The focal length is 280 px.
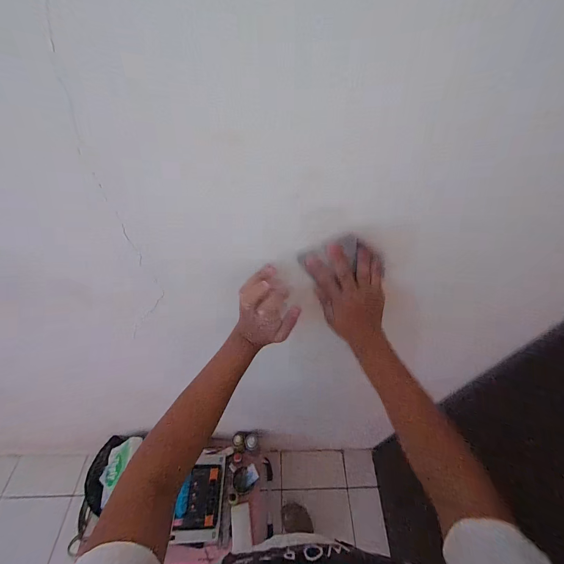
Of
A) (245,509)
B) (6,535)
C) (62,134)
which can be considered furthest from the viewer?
(6,535)

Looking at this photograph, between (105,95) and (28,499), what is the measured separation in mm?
1935

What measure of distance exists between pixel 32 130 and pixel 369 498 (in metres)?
1.710

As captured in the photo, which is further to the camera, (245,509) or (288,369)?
(288,369)

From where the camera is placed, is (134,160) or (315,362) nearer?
(134,160)

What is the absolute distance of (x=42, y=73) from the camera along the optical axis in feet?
1.134

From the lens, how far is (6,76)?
30.2cm

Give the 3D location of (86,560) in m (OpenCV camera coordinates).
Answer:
(-0.944, 1.346, 1.356)

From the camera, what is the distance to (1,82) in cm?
29.6

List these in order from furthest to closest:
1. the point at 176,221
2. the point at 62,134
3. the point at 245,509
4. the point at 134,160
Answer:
1. the point at 245,509
2. the point at 176,221
3. the point at 134,160
4. the point at 62,134

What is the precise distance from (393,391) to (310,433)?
4.179ft

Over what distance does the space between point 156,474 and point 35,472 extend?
1.706 m

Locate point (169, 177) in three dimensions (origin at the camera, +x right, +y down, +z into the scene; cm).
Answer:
(-21.6, -20.1, 53.8)

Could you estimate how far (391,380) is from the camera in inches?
16.64

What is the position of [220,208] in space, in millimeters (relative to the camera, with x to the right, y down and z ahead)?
(-138, -166, 632)

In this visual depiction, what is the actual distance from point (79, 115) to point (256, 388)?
143.2 centimetres

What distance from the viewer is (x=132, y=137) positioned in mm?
472

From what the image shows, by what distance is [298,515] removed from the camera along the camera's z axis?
1304mm

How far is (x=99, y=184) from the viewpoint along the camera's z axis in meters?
0.423

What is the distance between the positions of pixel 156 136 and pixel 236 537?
1298mm

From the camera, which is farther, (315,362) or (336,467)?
(315,362)

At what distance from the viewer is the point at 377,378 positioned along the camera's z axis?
426 millimetres

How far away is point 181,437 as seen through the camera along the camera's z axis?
1.201ft
